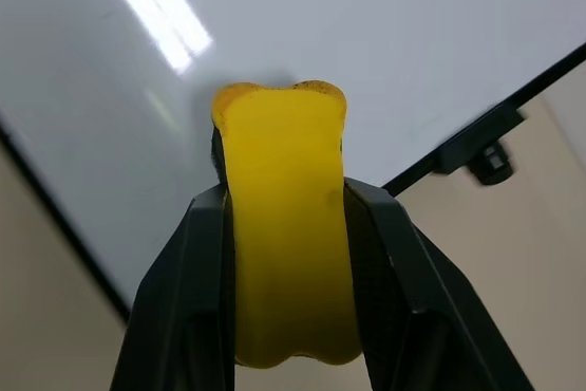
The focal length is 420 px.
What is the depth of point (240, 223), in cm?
8.7
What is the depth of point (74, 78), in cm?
10.6
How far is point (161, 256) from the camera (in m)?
0.071
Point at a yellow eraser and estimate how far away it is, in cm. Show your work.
Location: (287, 235)
Endpoints: (278, 88), (294, 356)
Apparent size = √((294 − 278)² + (356 − 88)²) = 268 px
True size ≈ 5.7 cm
Depth = focal length × true size / apparent size = 420 × 5.7 / 268 = 8.9 cm
